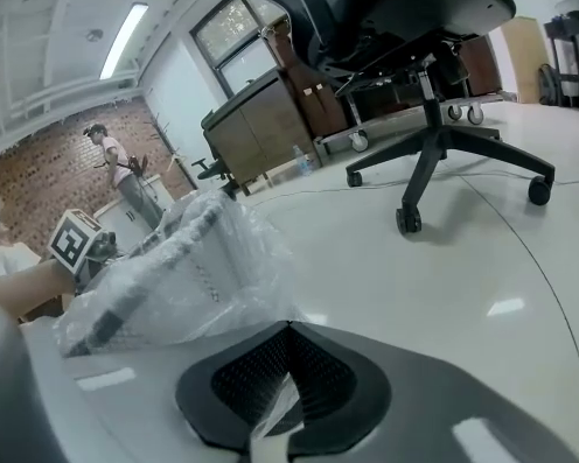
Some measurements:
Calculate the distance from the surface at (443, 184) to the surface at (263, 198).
1029mm
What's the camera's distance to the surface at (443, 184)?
436mm
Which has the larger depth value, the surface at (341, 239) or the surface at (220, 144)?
The surface at (220, 144)
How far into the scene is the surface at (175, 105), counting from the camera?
2173mm
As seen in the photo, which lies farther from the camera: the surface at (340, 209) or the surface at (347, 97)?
The surface at (347, 97)
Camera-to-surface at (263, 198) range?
1222mm
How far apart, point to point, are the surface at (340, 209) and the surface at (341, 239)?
173mm
